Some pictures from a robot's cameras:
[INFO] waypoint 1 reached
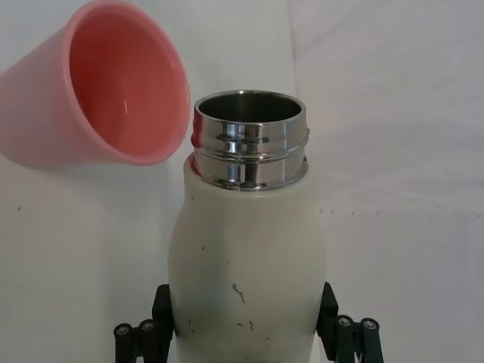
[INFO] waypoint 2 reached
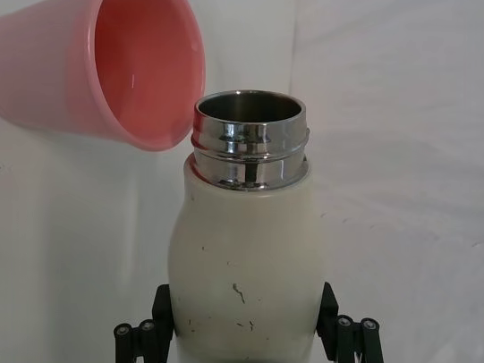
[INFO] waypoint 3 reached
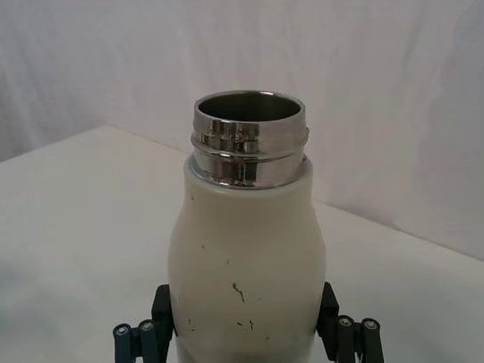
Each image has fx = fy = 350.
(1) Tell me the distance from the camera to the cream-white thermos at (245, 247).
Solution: approximately 12.6 cm
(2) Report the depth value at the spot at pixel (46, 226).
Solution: approximately 44.4 cm
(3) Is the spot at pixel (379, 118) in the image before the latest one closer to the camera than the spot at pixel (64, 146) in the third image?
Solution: yes
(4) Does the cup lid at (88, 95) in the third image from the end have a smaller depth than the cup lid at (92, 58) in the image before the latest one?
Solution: no
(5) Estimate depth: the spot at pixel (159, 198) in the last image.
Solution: approximately 49.8 cm
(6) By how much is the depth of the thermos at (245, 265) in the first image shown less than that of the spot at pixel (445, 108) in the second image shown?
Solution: 31.8 cm
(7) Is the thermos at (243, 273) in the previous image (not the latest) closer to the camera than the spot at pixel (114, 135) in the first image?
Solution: yes
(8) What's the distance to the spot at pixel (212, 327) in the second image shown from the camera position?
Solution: approximately 13.8 cm
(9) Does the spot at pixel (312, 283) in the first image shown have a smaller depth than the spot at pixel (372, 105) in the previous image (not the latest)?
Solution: yes
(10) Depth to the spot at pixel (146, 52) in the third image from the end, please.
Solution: approximately 16.8 cm
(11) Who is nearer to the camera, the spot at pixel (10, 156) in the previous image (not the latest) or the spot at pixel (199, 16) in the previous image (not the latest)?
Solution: the spot at pixel (10, 156) in the previous image (not the latest)
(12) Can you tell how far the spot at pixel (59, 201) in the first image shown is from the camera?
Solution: approximately 19.5 cm
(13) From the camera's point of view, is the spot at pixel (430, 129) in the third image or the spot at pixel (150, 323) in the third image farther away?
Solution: the spot at pixel (430, 129) in the third image
